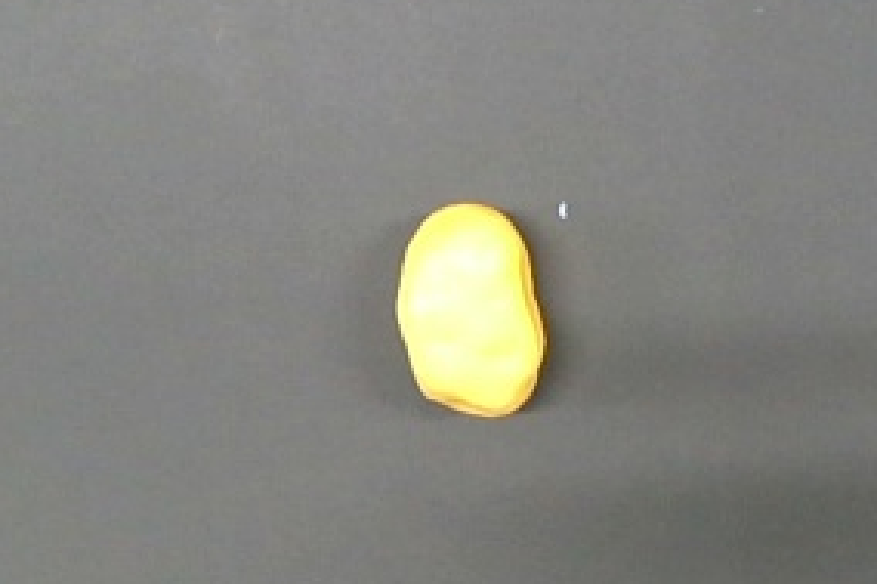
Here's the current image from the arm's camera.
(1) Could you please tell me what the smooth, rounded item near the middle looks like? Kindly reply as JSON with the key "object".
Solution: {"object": "a yellow, potato-like lump"}
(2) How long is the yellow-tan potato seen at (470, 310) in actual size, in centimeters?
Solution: 9.5
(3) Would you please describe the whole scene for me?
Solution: A single yellow, potato-shaped object lies near the middle of a plain grey surface. A tiny white speck can be seen just to its upper right, and the rest of the surface is mostly bare.
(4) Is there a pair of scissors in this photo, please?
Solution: No, there isn't.
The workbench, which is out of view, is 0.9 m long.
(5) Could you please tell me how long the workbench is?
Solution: The workbench is 0.9 m long.
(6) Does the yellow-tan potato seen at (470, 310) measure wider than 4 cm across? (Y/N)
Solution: Y.
